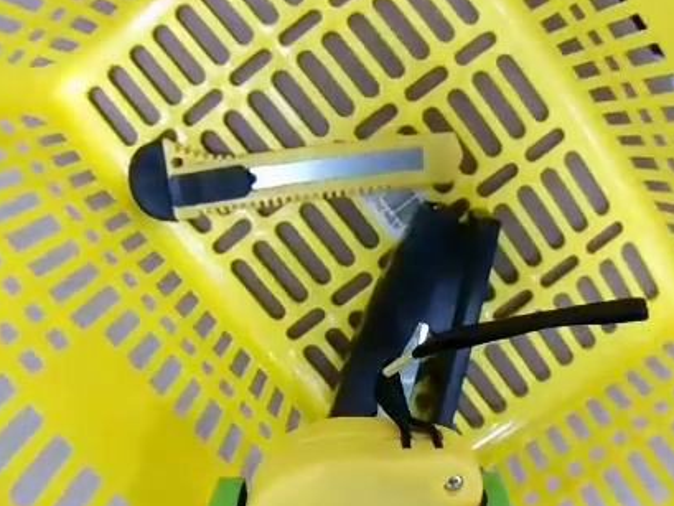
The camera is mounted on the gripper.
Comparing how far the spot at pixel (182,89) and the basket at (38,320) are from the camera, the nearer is the basket at (38,320).
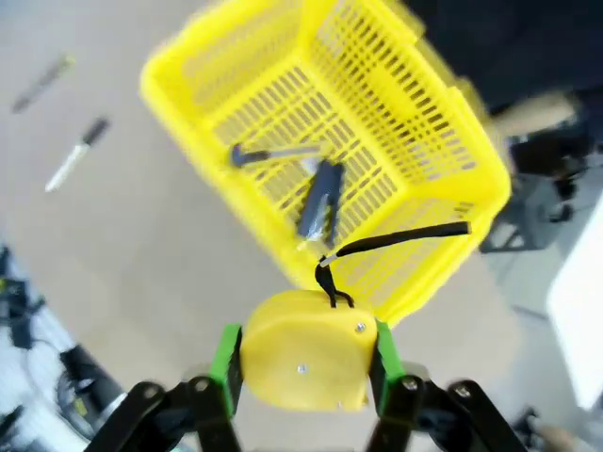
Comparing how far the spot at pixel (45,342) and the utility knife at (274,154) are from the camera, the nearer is the utility knife at (274,154).
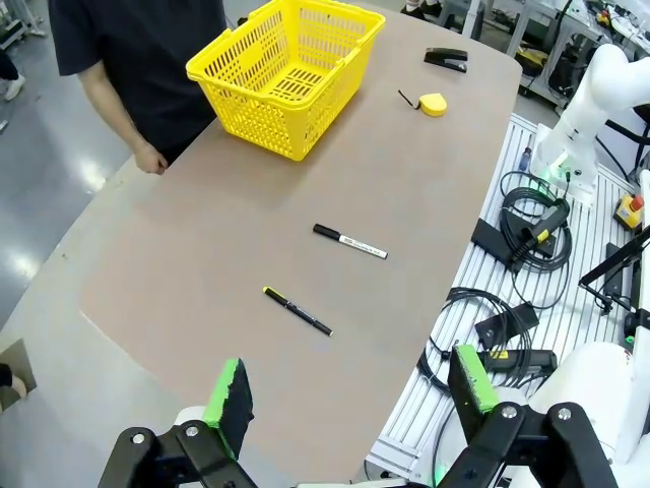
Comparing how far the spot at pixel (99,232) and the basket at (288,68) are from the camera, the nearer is the basket at (288,68).
